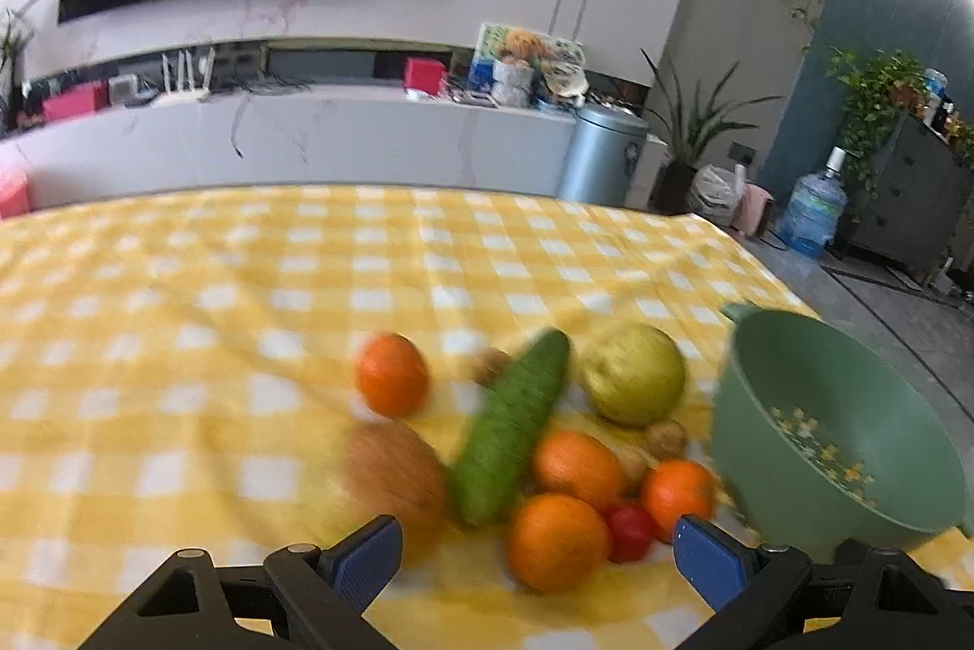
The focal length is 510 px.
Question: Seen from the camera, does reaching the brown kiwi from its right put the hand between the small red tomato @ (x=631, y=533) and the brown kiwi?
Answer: yes

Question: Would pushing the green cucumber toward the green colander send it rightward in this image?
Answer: yes

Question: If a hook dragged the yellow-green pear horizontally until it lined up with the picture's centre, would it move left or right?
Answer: left

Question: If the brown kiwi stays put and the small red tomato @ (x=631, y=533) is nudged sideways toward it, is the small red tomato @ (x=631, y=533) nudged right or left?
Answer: left

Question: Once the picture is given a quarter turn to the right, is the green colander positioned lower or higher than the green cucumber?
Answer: lower

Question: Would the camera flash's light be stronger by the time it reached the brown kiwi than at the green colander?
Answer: yes

